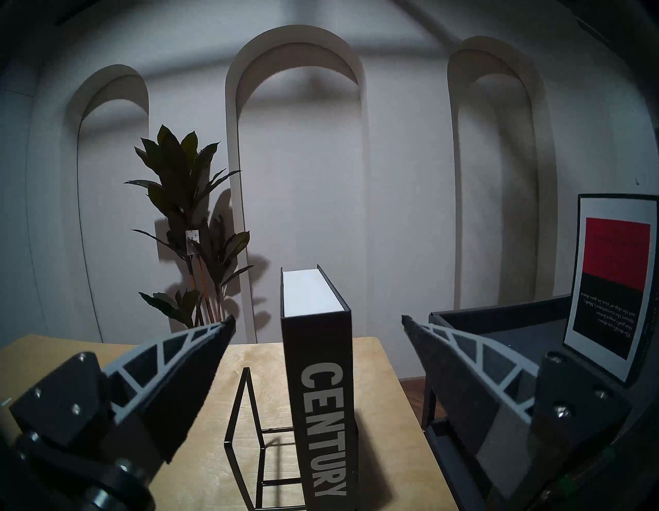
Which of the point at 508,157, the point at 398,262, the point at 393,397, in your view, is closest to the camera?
the point at 393,397

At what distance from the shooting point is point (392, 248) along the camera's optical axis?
1.45 metres

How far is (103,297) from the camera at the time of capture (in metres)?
1.65

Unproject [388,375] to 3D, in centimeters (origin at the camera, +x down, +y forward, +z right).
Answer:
(23.5, 46.7, 12.3)

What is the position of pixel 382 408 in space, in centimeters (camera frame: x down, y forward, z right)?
(25.1, 38.5, 9.5)

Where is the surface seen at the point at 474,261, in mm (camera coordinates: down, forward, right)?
(48, 1661, 1039)

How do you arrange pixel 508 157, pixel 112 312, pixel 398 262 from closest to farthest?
pixel 398 262
pixel 508 157
pixel 112 312

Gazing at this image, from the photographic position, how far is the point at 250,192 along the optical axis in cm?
158.0

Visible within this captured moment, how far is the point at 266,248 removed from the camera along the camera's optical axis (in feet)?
5.36

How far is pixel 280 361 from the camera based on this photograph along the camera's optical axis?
54.0 centimetres

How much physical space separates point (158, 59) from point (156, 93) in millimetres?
235

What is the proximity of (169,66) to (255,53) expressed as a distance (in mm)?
532

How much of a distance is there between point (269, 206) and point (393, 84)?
103.2 centimetres

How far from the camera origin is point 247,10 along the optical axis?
1.23m

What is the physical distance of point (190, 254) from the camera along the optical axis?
125.6cm

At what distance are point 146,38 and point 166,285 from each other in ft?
5.26

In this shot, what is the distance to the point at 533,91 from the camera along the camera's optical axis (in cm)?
143.3

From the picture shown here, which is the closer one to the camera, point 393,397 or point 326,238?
point 393,397

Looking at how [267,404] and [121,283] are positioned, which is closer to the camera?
[267,404]

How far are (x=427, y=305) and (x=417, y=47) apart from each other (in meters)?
1.54

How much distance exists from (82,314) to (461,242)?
2.77 metres

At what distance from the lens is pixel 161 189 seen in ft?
3.61

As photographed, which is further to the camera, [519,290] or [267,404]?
[519,290]
